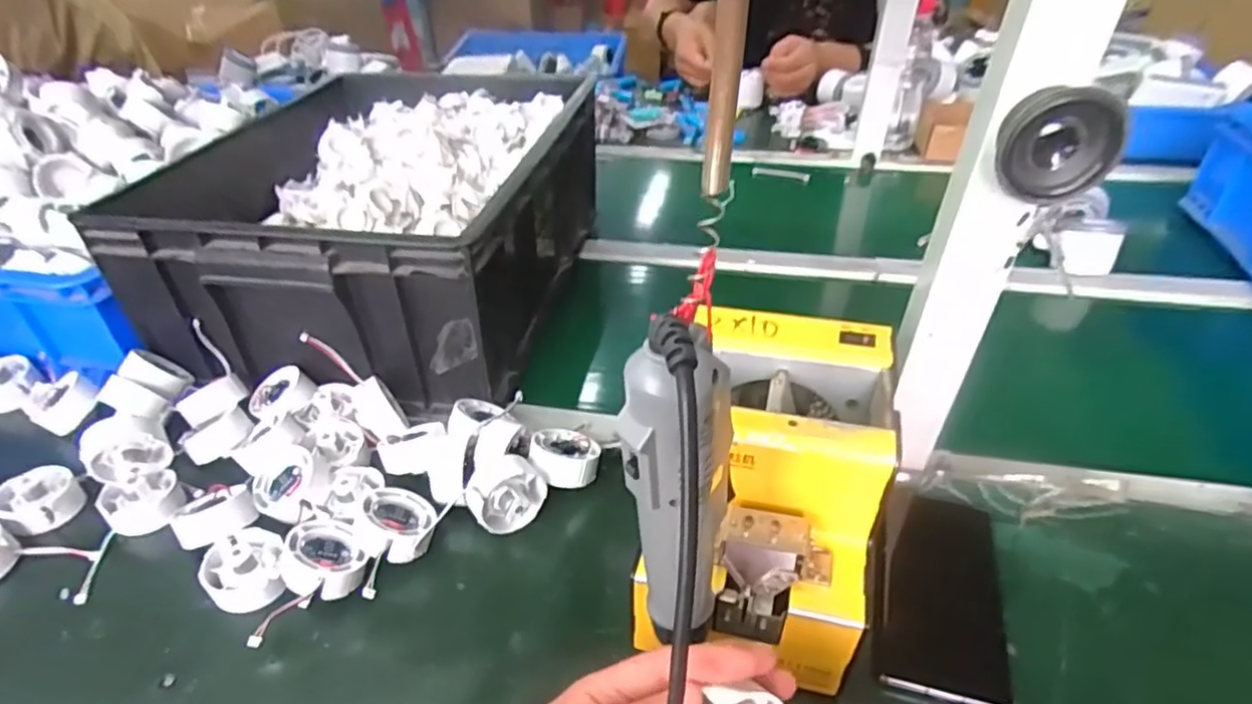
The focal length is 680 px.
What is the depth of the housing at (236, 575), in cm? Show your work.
Opposite edges: (197, 574), (281, 574)
Actual size ≈ 5.8 cm
Apparent size = 281 − 197 = 84 px
Distance = focal length × actual size / apparent size = 680 × 5.8 / 84 = 47.0 cm
